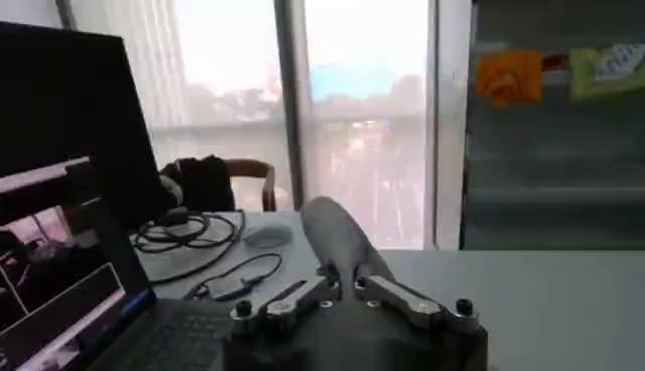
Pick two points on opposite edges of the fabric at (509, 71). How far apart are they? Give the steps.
Actual span ≈ 15.6 cm
Opposite edges: (509, 51), (509, 105)
Span in the image = 105 - 51 = 54 px
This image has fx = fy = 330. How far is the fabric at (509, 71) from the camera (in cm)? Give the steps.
Depth = focal length · actual span / span in the image = 330 · 15.6 / 54 = 95.3 cm
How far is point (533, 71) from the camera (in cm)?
97.9
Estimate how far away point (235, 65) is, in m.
1.770
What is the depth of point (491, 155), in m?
1.429
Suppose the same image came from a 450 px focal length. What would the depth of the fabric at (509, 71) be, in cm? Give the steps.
Depth = focal length · actual span / span in the image = 450 · 15.6 / 54 = 130.0 cm
